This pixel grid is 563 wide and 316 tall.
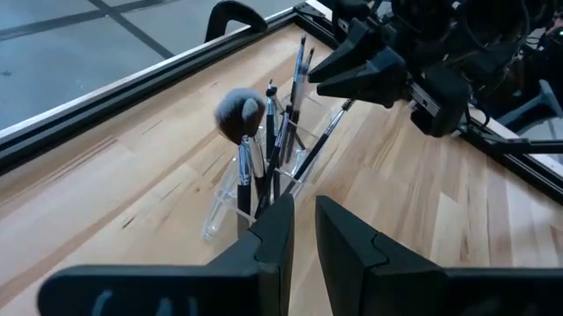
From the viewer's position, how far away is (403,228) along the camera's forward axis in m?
0.379

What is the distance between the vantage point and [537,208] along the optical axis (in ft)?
1.745

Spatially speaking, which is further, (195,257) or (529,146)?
(529,146)

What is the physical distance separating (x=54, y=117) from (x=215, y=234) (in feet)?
0.638

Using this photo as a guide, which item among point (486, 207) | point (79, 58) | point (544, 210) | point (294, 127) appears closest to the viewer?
point (294, 127)

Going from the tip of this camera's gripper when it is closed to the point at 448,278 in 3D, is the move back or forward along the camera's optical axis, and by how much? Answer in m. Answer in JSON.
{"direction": "back", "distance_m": 0.073}

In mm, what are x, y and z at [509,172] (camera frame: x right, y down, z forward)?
(460, 23, 574)

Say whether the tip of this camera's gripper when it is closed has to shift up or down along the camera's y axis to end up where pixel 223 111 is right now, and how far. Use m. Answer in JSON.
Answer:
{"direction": "up", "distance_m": 0.056}

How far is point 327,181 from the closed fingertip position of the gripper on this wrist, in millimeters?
276

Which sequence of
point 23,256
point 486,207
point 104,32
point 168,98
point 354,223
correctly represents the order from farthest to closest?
point 104,32 > point 486,207 > point 168,98 > point 23,256 > point 354,223

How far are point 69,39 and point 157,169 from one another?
5.127 ft

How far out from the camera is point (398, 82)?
26.4 centimetres

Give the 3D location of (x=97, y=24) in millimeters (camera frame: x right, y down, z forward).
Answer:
(-1011, -745, 1529)

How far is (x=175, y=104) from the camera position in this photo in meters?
0.364

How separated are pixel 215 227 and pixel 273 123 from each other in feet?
0.394

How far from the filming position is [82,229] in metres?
0.243

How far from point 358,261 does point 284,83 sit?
43.7cm

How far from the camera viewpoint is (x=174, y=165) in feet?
1.023

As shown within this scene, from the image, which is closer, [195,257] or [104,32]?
[195,257]

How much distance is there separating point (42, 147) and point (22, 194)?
4.9 cm

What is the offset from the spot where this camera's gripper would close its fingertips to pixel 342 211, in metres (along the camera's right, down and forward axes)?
(0.008, -0.003, -0.020)

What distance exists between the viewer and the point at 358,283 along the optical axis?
0.065m

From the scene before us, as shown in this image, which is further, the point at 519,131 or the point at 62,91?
the point at 519,131

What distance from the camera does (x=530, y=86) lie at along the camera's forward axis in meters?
1.538

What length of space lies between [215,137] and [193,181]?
0.071 metres

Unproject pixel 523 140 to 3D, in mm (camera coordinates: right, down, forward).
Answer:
(467, -41, 548)

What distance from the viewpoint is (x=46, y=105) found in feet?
3.775
